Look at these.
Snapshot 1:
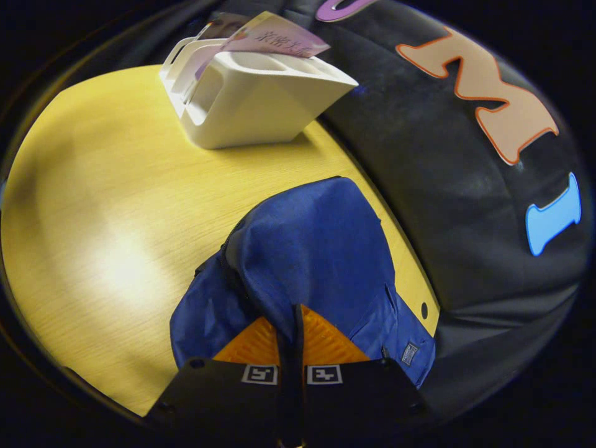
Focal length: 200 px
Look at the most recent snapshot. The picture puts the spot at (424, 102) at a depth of 278 millimeters.
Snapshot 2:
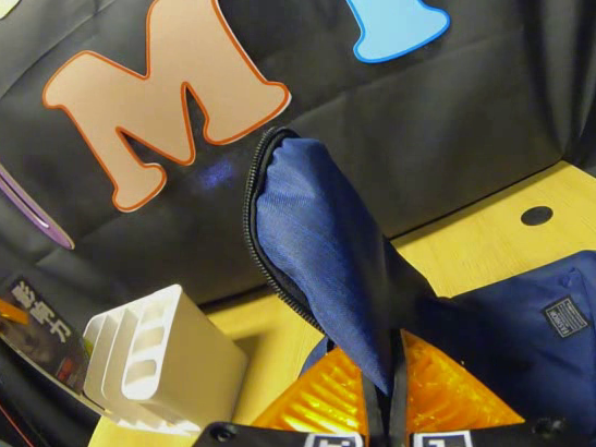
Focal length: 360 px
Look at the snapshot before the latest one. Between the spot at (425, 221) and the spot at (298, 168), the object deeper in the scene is the spot at (425, 221).
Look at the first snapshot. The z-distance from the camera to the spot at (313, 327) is 107 millimeters.
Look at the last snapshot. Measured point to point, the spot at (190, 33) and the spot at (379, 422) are 554 millimeters apart.
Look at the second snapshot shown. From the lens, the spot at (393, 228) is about 589 millimeters away.
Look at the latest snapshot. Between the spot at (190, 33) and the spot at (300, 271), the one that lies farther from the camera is the spot at (190, 33).
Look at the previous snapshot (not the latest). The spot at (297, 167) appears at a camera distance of 344 millimeters.
